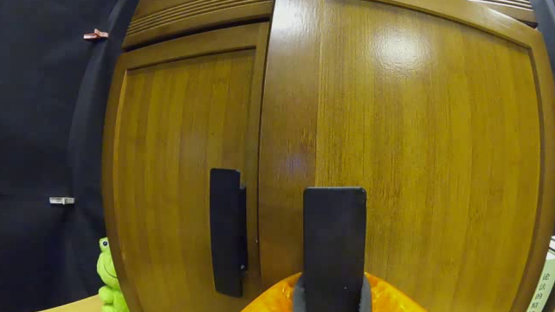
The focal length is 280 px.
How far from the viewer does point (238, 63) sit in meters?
0.288

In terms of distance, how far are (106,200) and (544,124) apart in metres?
0.534

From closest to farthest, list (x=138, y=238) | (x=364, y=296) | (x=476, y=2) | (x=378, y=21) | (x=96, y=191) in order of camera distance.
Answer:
(x=364, y=296) → (x=378, y=21) → (x=476, y=2) → (x=138, y=238) → (x=96, y=191)

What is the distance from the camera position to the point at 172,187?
1.015 ft

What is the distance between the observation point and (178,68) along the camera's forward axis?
0.313 meters

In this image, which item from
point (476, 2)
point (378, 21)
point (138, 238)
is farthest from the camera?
point (138, 238)

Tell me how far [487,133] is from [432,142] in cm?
5.8

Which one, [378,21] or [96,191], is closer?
[378,21]

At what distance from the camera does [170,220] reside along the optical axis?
1.020ft

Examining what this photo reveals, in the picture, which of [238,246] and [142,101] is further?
[142,101]

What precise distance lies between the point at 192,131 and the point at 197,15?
0.566ft

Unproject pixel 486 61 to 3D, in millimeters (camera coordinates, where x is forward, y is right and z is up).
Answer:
(171, 170, 92)

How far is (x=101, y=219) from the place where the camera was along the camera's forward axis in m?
0.826

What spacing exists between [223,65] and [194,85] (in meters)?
0.044

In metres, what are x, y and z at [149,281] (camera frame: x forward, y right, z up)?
(0.330, -0.191, -0.198)

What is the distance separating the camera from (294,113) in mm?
173

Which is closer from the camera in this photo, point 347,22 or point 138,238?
point 347,22

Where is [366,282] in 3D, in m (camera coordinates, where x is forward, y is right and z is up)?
(0.116, 0.040, -0.070)

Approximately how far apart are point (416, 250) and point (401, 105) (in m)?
0.121

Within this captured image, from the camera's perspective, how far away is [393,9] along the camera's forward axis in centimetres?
16.5

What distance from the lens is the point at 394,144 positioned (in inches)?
6.87

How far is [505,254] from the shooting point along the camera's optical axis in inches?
7.06

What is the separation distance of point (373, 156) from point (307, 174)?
46 millimetres
